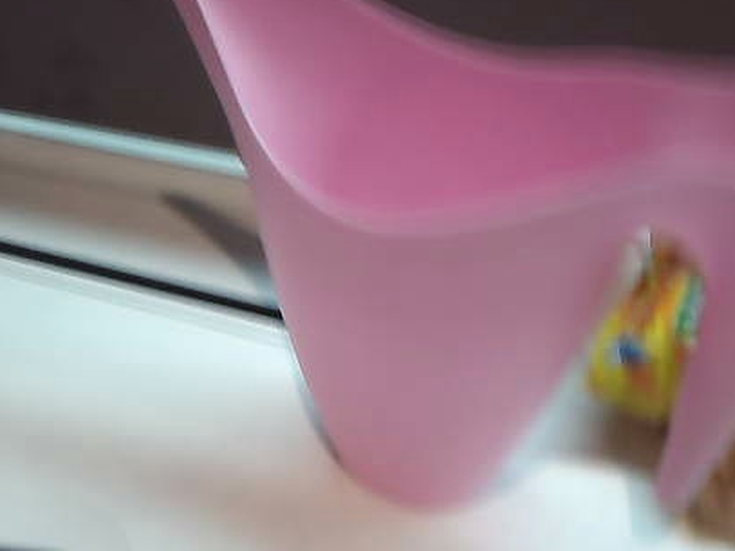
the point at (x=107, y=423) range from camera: 43.9 cm
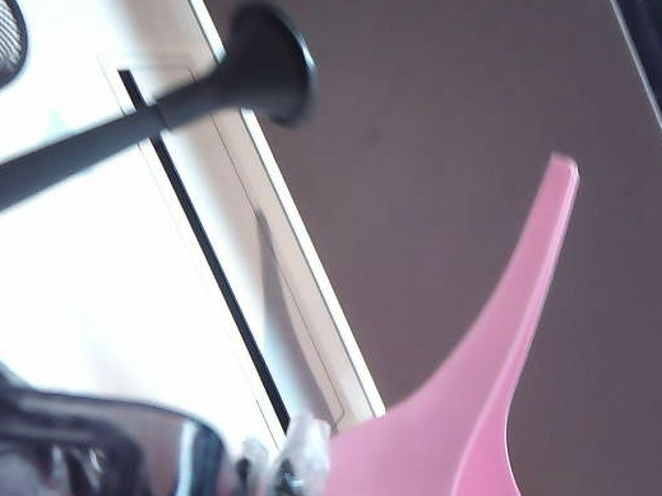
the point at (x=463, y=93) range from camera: 48.3 cm
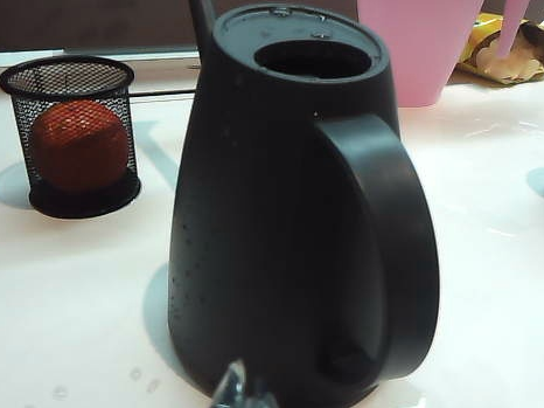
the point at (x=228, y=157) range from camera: 22.1 cm
